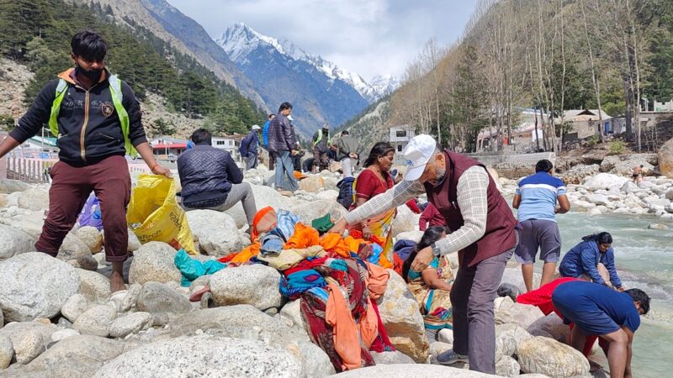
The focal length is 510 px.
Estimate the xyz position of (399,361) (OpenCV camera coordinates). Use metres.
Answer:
(0.44, 1.20, 3.56)

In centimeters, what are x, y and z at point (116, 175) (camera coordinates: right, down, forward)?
(-162, -10, 378)

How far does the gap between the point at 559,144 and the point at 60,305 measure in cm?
3726

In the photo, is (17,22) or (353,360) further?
(17,22)

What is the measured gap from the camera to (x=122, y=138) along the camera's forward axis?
3883mm

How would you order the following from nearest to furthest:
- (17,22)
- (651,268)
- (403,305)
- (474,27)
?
(403,305) → (651,268) → (474,27) → (17,22)

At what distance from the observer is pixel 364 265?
4.02 metres

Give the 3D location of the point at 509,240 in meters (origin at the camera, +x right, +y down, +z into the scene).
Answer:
(1.06, 0.32, 3.13)

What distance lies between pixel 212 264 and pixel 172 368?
99.7 inches

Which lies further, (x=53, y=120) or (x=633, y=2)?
(x=633, y=2)

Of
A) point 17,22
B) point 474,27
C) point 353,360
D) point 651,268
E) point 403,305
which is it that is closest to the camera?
point 353,360

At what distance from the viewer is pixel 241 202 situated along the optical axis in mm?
6871

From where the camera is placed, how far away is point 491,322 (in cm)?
307

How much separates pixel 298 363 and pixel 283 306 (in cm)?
158

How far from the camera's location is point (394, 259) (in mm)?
5176

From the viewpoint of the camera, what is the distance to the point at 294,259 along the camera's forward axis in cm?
396

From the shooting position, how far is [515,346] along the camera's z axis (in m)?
4.05

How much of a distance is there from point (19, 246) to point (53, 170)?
771mm

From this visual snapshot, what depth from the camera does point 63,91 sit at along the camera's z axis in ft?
12.0

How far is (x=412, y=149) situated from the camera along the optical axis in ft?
9.87

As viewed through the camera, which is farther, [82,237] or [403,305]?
[82,237]

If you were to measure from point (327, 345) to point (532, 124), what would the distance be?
2520 inches

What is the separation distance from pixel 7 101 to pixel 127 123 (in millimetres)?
58135
